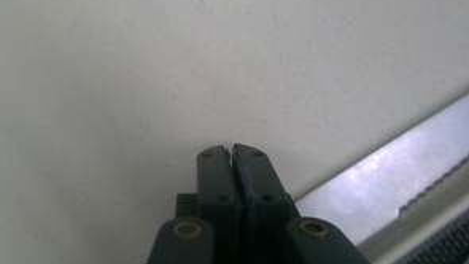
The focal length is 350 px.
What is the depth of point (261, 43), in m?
0.12
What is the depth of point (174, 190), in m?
0.12
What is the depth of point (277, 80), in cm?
11.4
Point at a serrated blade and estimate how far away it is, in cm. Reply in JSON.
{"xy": [360, 201], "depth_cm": 10.8}
